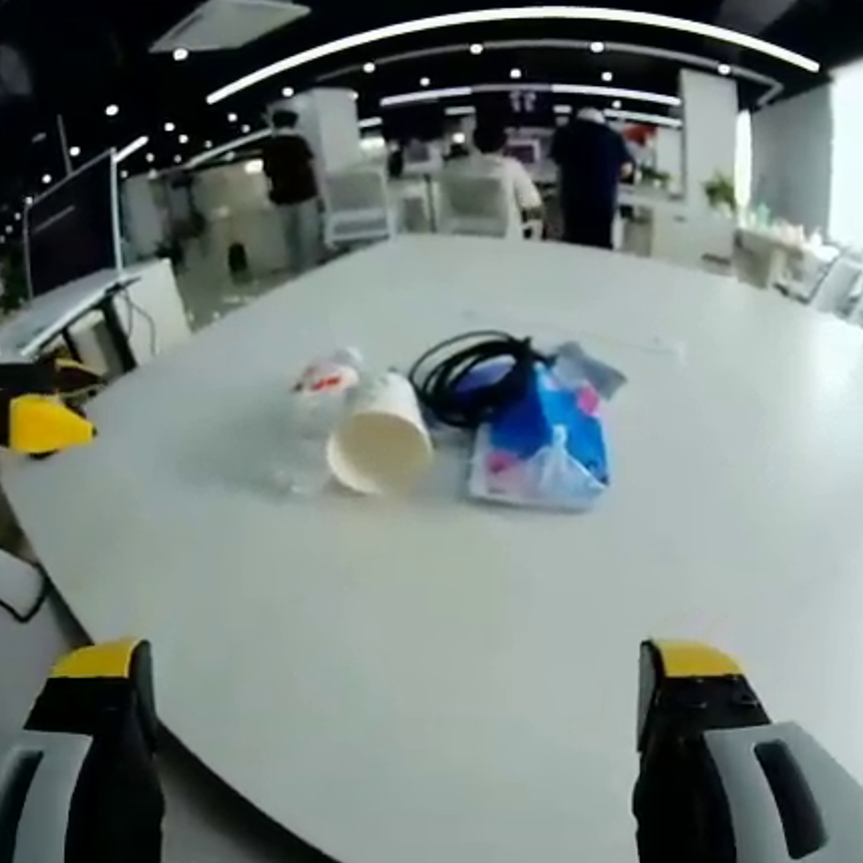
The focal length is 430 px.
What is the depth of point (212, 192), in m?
3.995
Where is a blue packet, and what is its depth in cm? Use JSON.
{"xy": [546, 445], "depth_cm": 25.8}
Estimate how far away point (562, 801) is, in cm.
13.6
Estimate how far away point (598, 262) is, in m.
0.782
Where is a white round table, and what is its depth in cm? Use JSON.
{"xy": [747, 489], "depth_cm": 25.7}
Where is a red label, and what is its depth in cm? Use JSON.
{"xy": [330, 383], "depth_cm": 33.9}
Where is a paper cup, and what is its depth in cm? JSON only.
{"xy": [377, 437], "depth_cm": 28.4}
